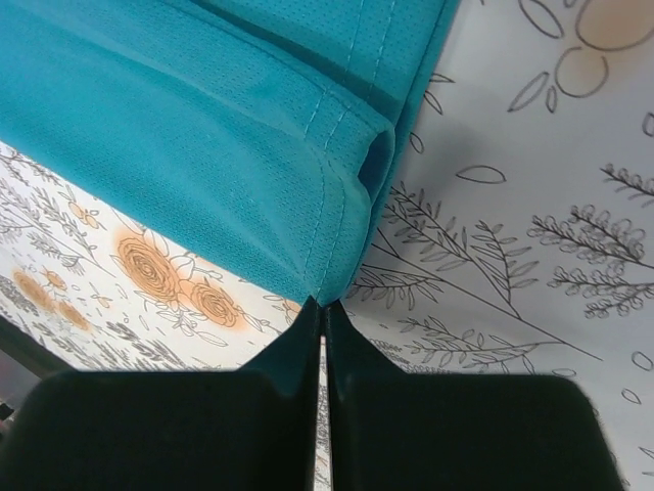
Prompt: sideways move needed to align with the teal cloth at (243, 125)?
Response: Approximately 2.4 centimeters to the left.

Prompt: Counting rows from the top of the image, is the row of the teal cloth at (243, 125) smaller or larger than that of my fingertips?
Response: The row number is smaller for the teal cloth at (243, 125).

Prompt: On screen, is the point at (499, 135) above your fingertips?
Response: Yes.

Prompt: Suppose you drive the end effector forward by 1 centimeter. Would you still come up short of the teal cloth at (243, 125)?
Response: Yes

